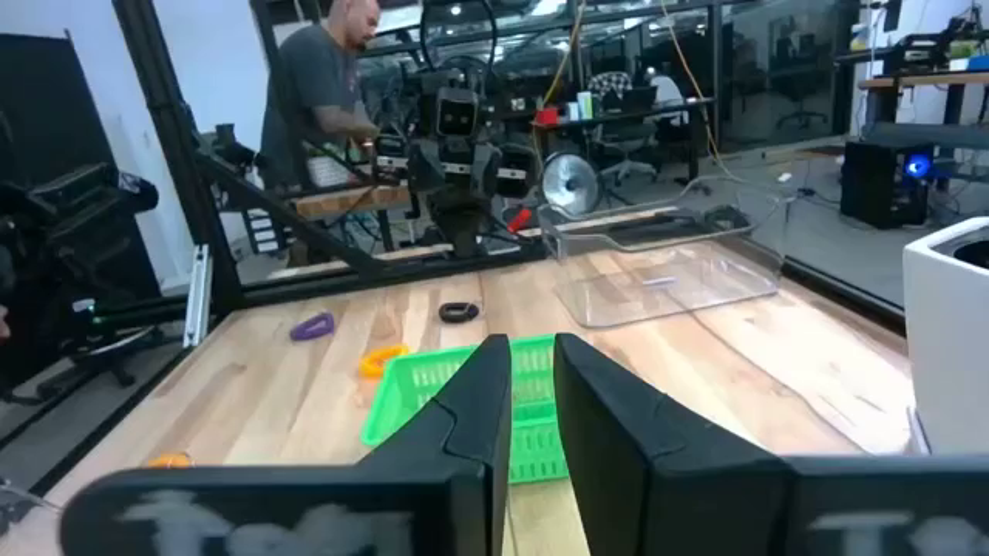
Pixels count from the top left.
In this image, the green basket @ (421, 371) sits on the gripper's left.
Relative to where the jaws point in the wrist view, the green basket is 162 mm down.
